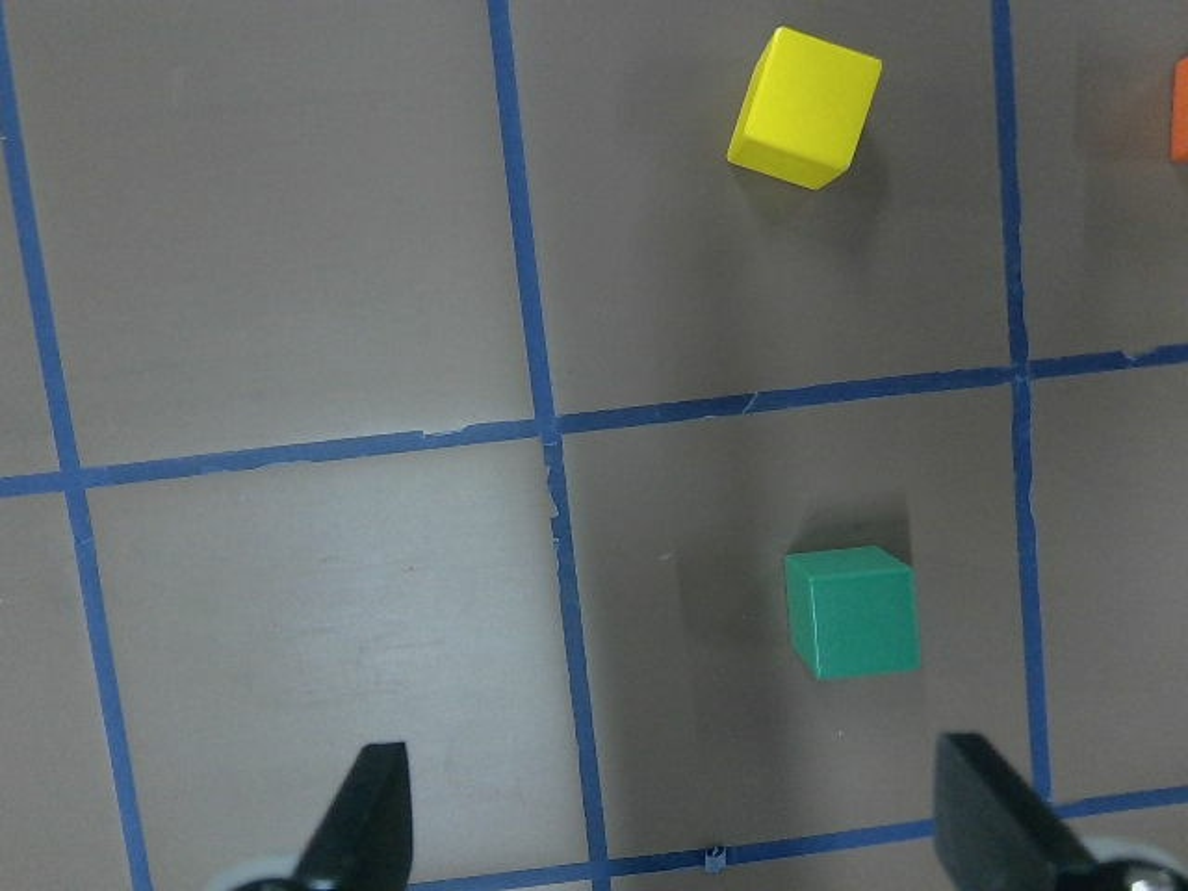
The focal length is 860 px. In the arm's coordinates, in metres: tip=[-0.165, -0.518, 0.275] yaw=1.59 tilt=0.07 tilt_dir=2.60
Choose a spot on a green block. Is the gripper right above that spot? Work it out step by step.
Green block: pixel (851, 598)
Where the gripper would land: (608, 531)
Gap right in the picture ≈ 0.109 m
Gap up in the picture ≈ -0.026 m
Picture right, in the arm's axes = (cos(yaw), sin(yaw)) = (cos(1.59), sin(1.59)) = (-0.019, 1.000)
Picture up, in the arm's axes = (-sin(yaw), cos(yaw)) = (-1.000, -0.019)
Move = gap right × picture right + gap up × picture up = 0.109 × (-0.019, 1.000) + (-0.026) × (-1.000, -0.019) = (0.024, 0.109) m
Goal = tip + move = (-0.165, -0.518) + (0.024, 0.109) = (-0.141, -0.409) m
Distance to move = √(0.024² + 0.109²) = 0.112 m
Lined up (within 0.02 m)? 0.112 ≥ 0.02, so no
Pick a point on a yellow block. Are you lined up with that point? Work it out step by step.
Yellow block: pixel (806, 106)
Where the gripper would land: (608, 531)
Gap right in the picture ≈ 0.088 m
Gap up in the picture ≈ 0.192 m
Picture right, in the arm's axes = (cos(yaw), sin(yaw)) = (cos(1.59), sin(1.59)) = (-0.019, 1.000)
Picture up, in the arm's axes = (-sin(yaw), cos(yaw)) = (-1.000, -0.019)
Move = gap right × picture right + gap up × picture up = 0.088 × (-0.019, 1.000) + 0.192 × (-1.000, -0.019) = (-0.194, 0.084) m
Goal = tip + move = (-0.165, -0.518) + (-0.194, 0.084) = (-0.359, -0.434) m
Distance to move = √((-0.194)² + 0.084²) = 0.211 m
Lined up (within 0.02 m)? 0.211 ≥ 0.02, so no
